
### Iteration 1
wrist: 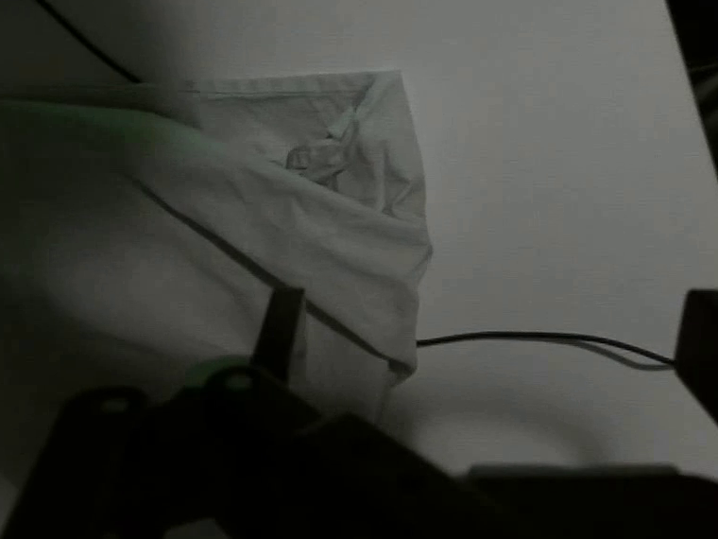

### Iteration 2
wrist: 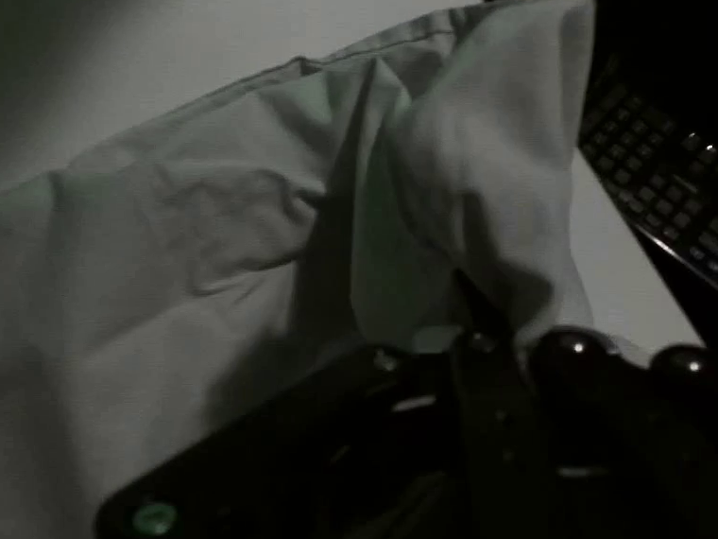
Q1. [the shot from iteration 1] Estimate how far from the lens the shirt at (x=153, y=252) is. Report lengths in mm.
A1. 459 mm.

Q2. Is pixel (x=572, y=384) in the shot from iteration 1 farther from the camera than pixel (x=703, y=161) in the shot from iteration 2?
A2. No.

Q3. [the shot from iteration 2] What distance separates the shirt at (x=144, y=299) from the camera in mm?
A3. 226 mm.

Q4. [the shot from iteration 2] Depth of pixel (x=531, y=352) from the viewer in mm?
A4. 129 mm.

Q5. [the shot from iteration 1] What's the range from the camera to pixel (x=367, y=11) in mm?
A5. 392 mm.

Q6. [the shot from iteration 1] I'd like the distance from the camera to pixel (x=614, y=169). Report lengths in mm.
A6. 409 mm.

